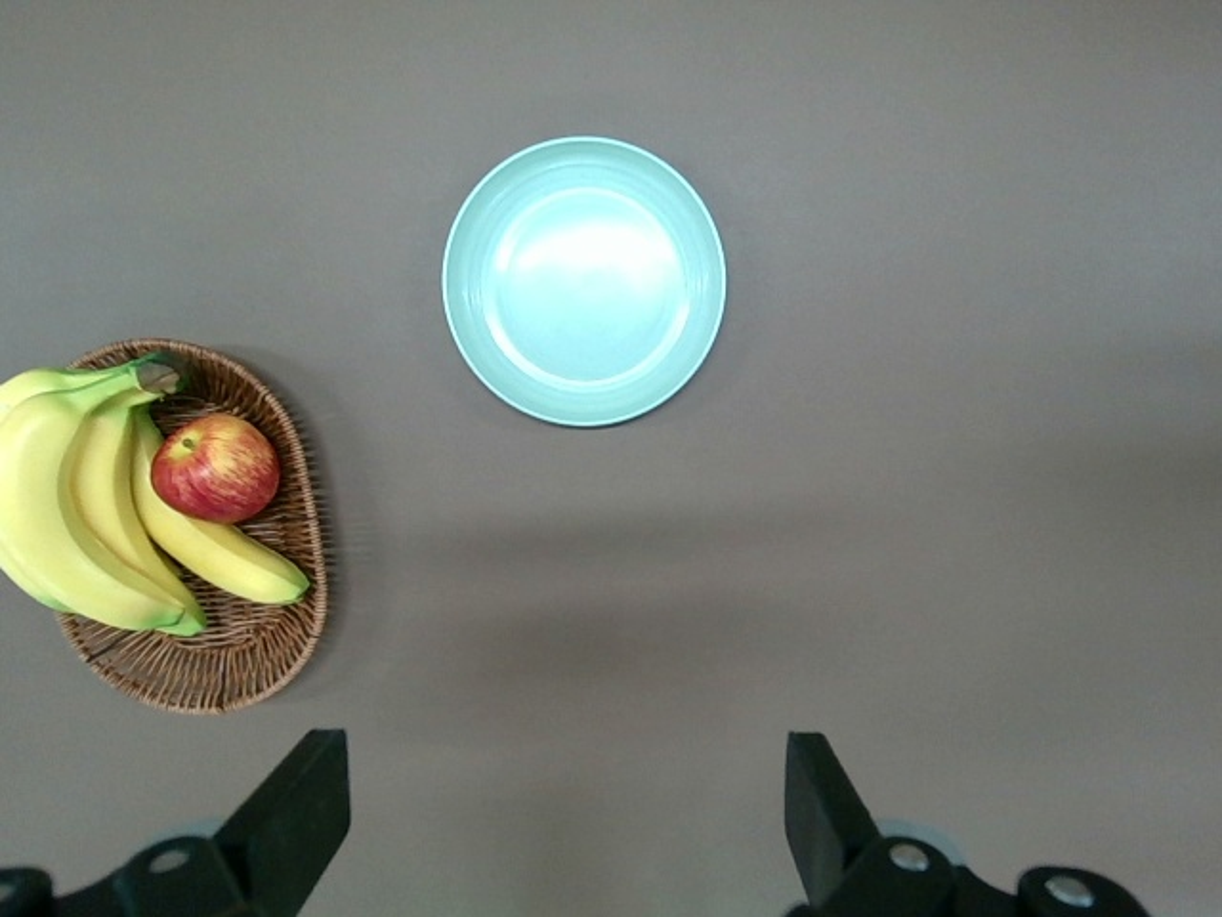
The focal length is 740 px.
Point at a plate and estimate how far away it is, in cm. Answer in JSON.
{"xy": [583, 272], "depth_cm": 53.1}
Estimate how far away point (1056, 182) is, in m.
0.53
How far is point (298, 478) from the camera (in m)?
0.54
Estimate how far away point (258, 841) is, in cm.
11.4
